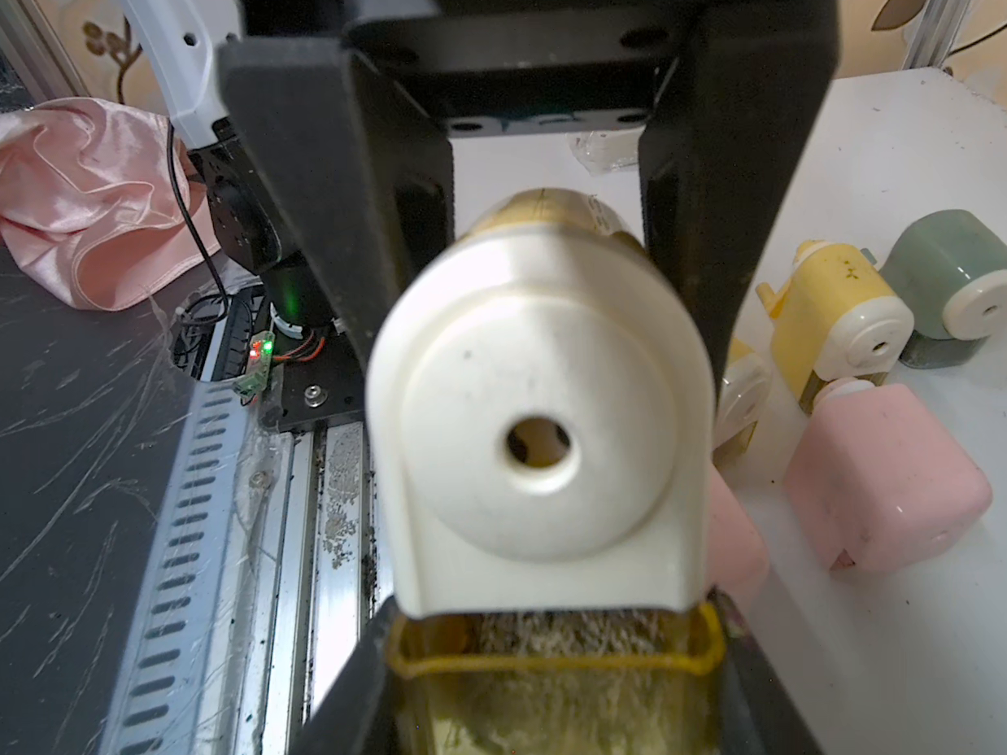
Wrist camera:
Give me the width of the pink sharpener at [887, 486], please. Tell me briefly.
Roughly 8.4 centimeters.
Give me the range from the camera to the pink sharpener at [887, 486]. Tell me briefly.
Looks like 23.6 centimeters.
